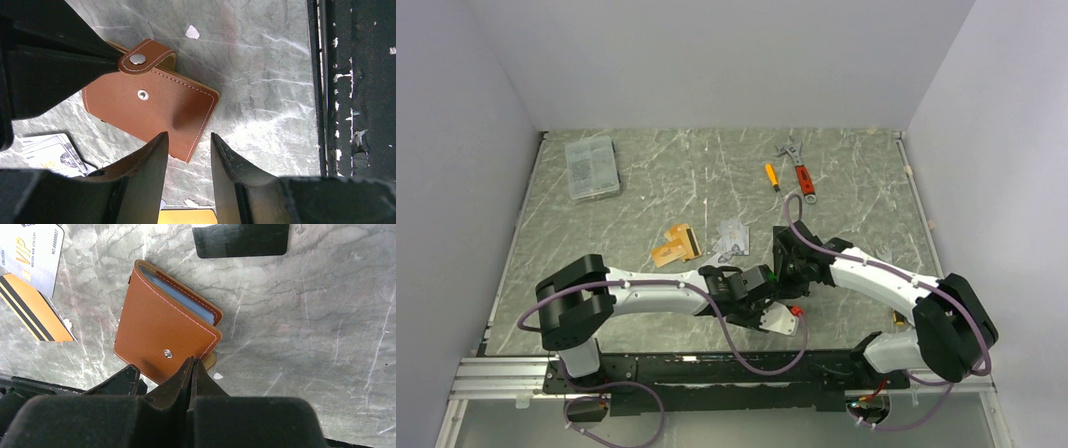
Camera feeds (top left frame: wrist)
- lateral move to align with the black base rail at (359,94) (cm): 11.0 right
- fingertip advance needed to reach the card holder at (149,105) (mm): 14
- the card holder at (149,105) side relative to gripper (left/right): left
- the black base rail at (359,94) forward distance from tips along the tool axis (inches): 0.4
